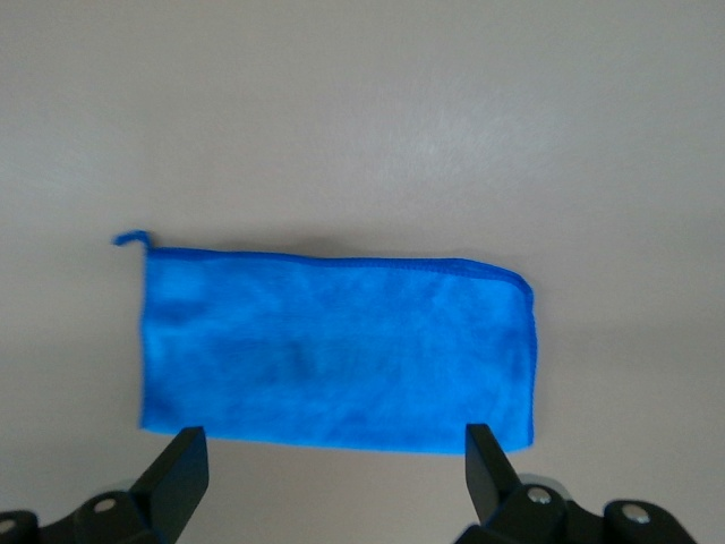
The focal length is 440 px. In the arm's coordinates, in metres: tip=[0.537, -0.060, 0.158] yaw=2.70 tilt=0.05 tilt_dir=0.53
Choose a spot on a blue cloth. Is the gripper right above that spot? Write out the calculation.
Blue cloth: at (360, 354)
Spot straight below the gripper: (354, 321)
Offset right in the picture ≈ 0.004 m
Offset up in the picture ≈ -0.025 m
Picture right, in the arm's axes = (cos(yaw), sin(yaw)) = (cos(2.70), sin(2.70)) = (-0.904, 0.427)
Picture up, in the arm's axes = (-sin(yaw), cos(yaw)) = (-0.427, -0.904)
Move = offset right × picture right + offset up × picture up = 0.004 × (-0.904, 0.427) + (-0.025) × (-0.427, -0.904) = (0.007, 0.024) m
Goal = tip + move = (0.537, -0.060) + (0.007, 0.024) = (0.544, -0.036) m
Distance to move = √(0.007² + 0.024²) = 0.025 m
Lined up (within 0.02 m)? 0.025 ≥ 0.02, so no
